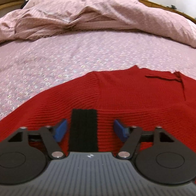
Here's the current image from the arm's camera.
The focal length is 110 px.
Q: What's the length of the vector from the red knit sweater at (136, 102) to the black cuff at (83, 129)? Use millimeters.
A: 103
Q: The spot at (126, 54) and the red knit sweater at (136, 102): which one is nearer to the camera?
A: red knit sweater at (136, 102)
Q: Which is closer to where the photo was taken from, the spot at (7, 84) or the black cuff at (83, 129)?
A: black cuff at (83, 129)
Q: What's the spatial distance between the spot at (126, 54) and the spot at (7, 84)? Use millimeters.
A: 360
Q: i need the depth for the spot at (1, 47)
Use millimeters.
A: 398
